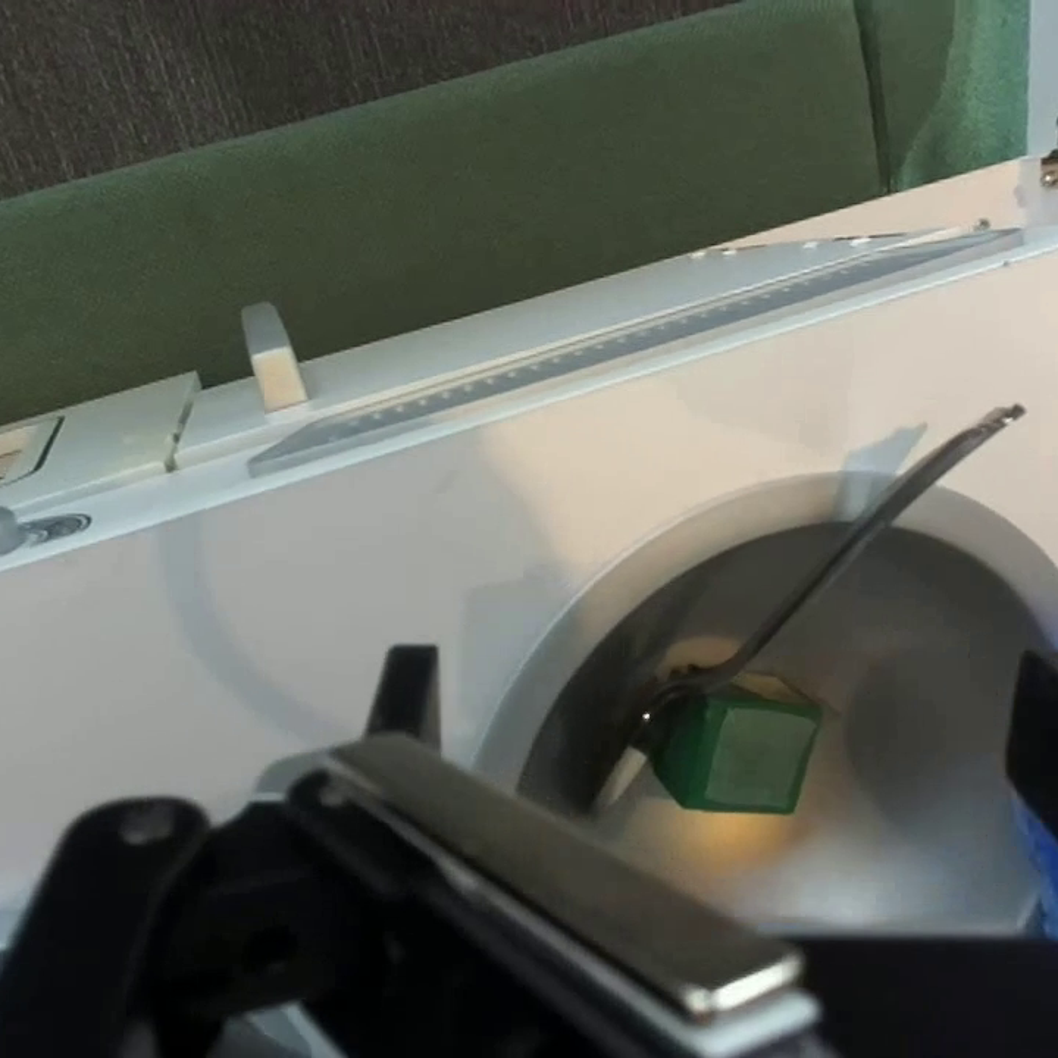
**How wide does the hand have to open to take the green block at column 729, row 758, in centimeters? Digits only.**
3.9

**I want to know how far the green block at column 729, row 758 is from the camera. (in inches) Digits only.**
11.0

